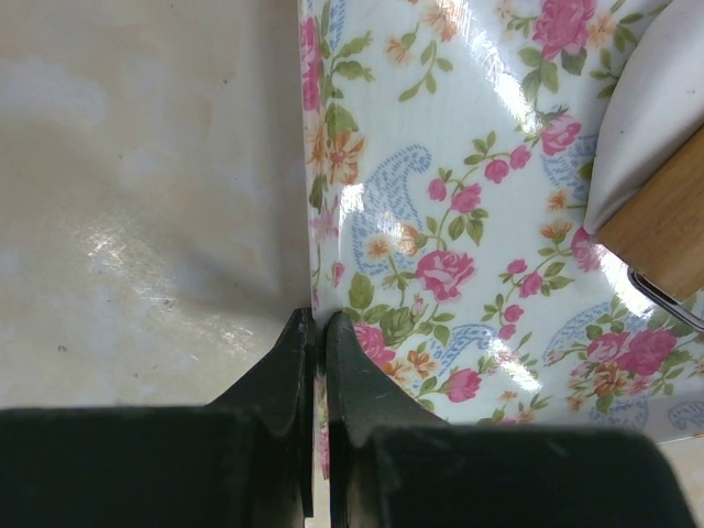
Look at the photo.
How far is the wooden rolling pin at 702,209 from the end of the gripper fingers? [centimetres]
approx 11.1 centimetres
